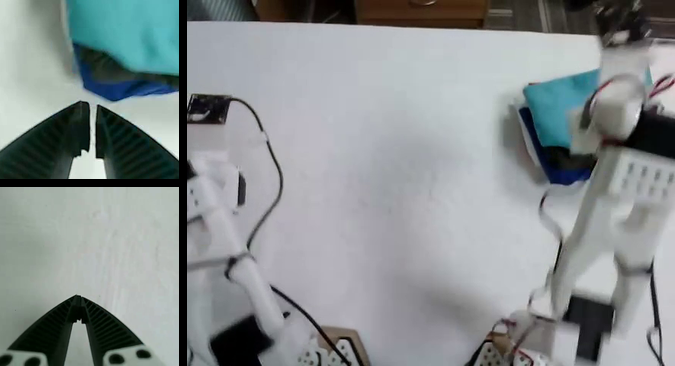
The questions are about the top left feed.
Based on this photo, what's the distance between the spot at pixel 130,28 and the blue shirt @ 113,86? 1.8 in.
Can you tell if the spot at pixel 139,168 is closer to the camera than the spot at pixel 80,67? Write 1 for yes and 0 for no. 1
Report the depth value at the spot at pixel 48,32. 12.4 in.
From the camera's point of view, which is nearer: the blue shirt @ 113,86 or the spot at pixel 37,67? The blue shirt @ 113,86.
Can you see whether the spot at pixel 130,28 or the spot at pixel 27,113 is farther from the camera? The spot at pixel 27,113.
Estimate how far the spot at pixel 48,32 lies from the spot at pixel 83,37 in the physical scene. 3.1 in.
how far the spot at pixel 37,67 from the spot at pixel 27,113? 1.6 in.
